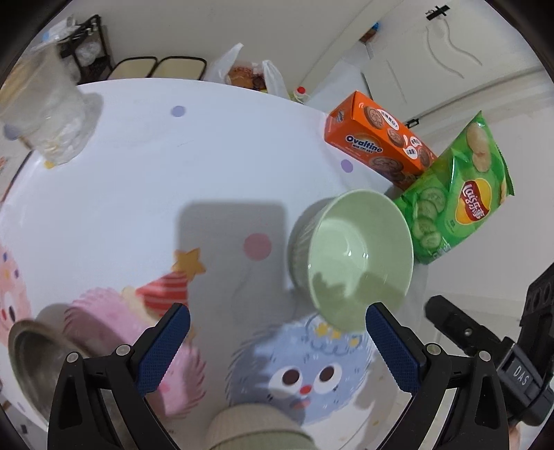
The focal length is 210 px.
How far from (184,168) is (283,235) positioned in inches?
4.33

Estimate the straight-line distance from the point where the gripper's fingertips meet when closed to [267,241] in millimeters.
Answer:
72

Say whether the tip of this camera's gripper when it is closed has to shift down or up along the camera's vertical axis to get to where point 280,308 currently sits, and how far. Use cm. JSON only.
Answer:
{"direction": "down", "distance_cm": 2.7}

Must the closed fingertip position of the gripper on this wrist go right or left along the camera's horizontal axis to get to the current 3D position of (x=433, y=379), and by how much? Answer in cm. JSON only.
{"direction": "right", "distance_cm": 5.2}

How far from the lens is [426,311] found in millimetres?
114

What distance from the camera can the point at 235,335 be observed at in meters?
0.18

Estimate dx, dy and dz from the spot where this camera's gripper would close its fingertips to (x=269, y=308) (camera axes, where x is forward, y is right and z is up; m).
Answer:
(0.061, -0.008, -0.026)

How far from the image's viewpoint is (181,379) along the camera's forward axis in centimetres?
16.0

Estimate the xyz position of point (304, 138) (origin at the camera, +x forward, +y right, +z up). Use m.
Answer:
(0.208, 0.028, 0.112)

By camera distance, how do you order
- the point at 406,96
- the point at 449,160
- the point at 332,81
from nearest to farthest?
the point at 449,160 < the point at 406,96 < the point at 332,81

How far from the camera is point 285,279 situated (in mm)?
197

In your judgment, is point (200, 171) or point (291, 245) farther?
point (291, 245)

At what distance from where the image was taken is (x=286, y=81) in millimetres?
728

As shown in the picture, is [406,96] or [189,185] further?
[406,96]

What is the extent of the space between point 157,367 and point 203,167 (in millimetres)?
162

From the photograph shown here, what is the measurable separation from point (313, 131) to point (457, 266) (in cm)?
98.6

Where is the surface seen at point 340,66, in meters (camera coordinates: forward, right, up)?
(1.141, 0.470, 1.334)

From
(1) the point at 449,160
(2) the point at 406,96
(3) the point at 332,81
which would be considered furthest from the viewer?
(3) the point at 332,81

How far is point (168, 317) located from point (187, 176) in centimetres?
13.0

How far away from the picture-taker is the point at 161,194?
0.16 m

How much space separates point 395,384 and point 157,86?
52.3 cm

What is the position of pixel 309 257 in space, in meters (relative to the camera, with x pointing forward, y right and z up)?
(0.137, 0.020, -0.009)

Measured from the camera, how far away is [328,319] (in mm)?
145

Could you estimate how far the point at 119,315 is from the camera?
145mm

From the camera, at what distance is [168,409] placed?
15.1 cm

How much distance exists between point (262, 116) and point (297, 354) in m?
0.25
